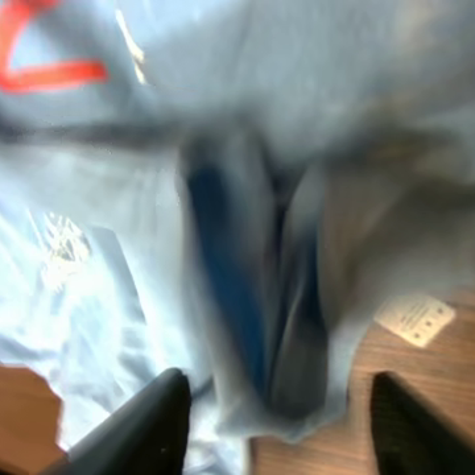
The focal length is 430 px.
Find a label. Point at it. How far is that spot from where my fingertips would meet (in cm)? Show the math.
Where the fingertips would meet: pixel (277, 392), depth ≈ 9.5 cm
Label: pixel (416, 316), depth ≈ 17.8 cm
Forward = object depth - fingertip depth = 17.8 - 9.5 = 8.3 cm
Right of the fingertips ≈ 5.7 cm
Down from the fingertips ≈ -0.1 cm
Distance = sqrt(forward^2 + right^2 + down^2) = sqrt(8.3^2 + 5.7^2 + (-0.1)^2) = 10.1 cm
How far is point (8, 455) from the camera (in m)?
0.42
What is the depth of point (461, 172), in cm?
14.2
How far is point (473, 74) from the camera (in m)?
0.13
